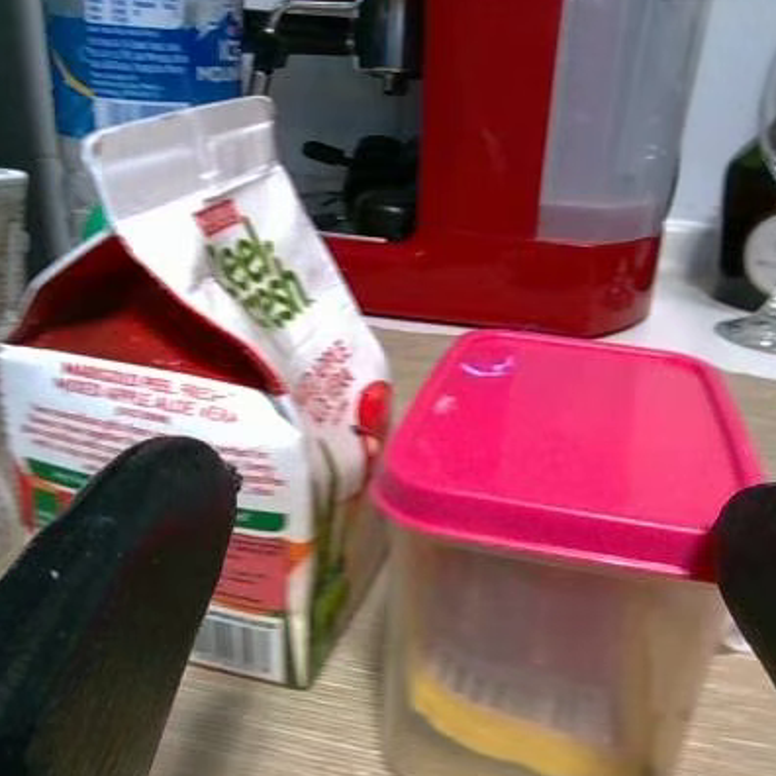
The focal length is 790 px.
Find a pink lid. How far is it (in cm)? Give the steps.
Location: (567, 441)
Edge pixels: (404, 420), (760, 479)
Size in pixels = sqrt((760 - 404)**2 + (479 - 420)**2) = 361 px
Real size ~ 5.9 cm
Depth = focal length * real size / size in pixels = 790 * 5.9 / 361 = 12.9 cm
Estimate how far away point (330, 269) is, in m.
0.186
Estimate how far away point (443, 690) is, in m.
0.130
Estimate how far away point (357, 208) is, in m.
0.437
